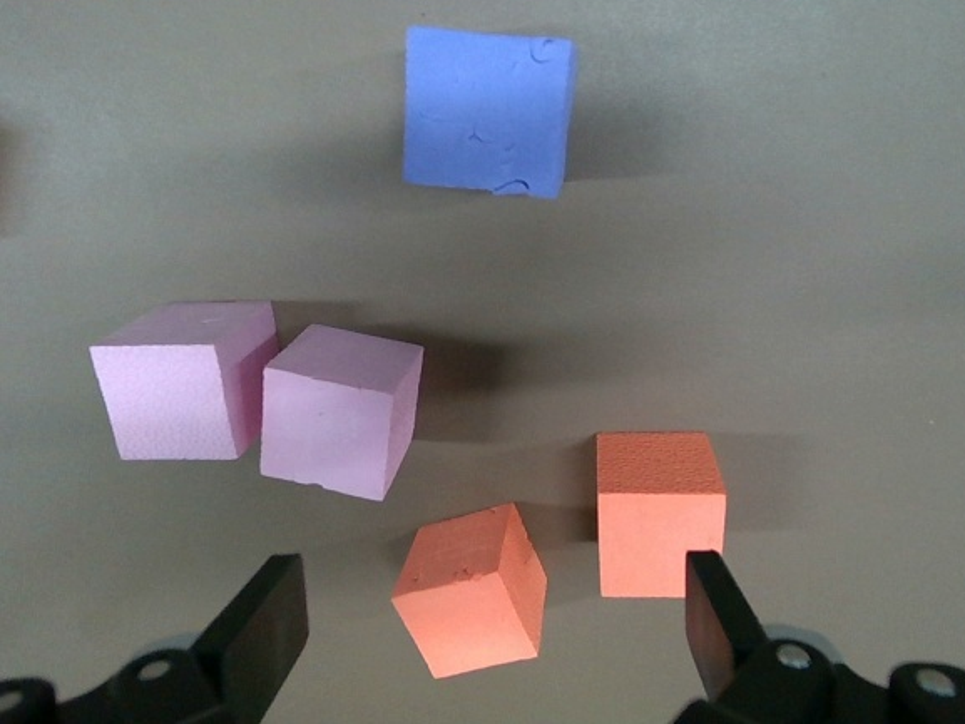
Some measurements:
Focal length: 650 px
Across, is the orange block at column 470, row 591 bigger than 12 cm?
no

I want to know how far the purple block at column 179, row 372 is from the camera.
About 29.2 cm.

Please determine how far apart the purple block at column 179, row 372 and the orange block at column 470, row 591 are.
Roughly 17.5 cm in a straight line.

